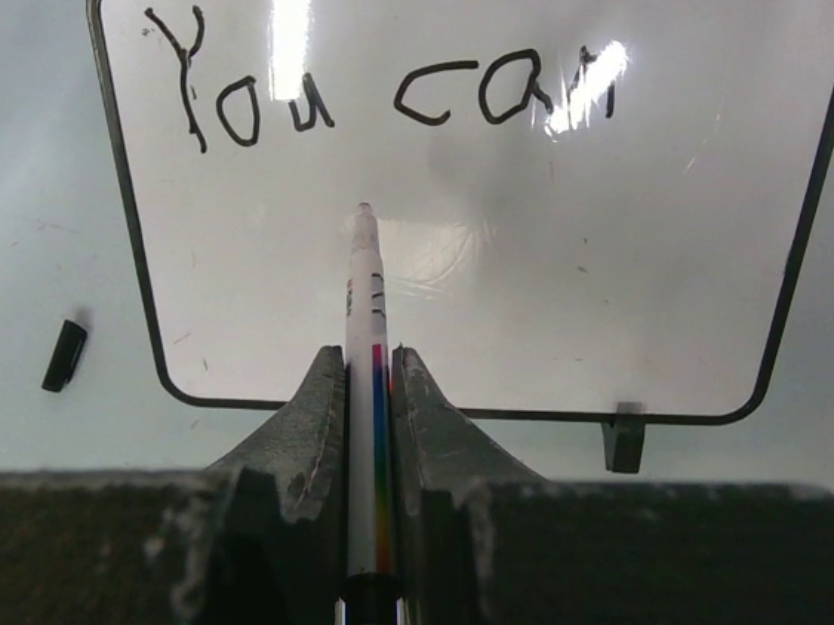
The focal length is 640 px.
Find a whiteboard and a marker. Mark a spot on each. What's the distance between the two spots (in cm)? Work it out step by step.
Whiteboard: at (568, 101), depth ~ 25.1 cm
Marker: at (372, 587), depth ~ 8.5 cm
Difference in the image plane ~ 13.7 cm
Depth difference = 25.1 - 8.5 = 16.6 cm
Total distance = sqrt(difference in the image plane**2 + depth difference**2) = sqrt(13.7**2 + 16.6**2) = 21.5 cm
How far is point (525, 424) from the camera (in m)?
0.332
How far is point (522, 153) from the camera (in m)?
0.261
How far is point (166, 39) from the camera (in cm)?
25.7
